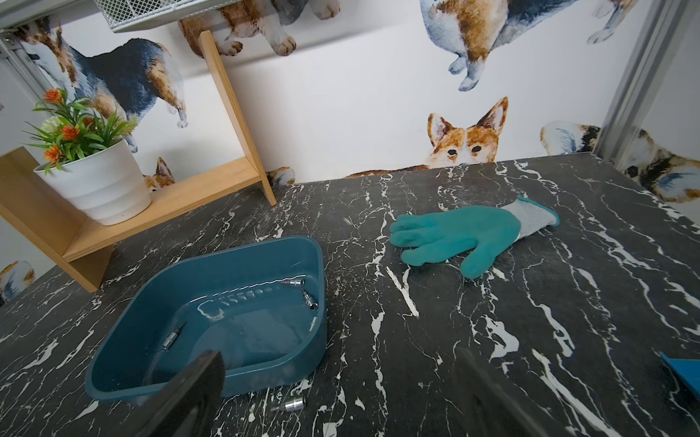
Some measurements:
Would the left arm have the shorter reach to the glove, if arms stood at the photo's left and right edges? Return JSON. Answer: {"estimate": "no"}
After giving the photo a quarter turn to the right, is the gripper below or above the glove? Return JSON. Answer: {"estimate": "above"}
